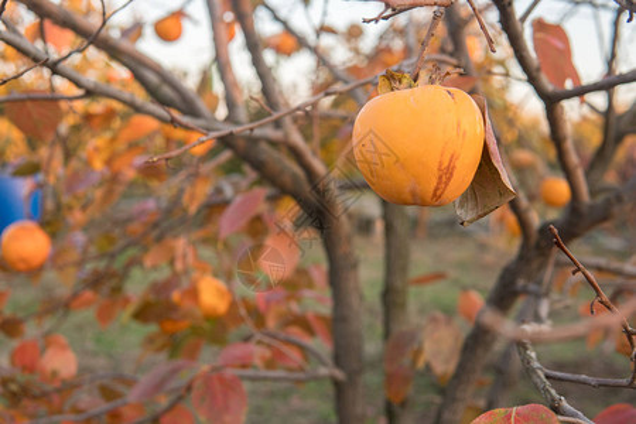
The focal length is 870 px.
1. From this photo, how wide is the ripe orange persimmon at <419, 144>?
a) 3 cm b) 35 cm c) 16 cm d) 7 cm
d) 7 cm
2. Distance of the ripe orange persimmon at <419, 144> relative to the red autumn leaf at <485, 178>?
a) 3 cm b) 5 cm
b) 5 cm
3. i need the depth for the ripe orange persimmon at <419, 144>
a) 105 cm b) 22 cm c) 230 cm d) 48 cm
d) 48 cm
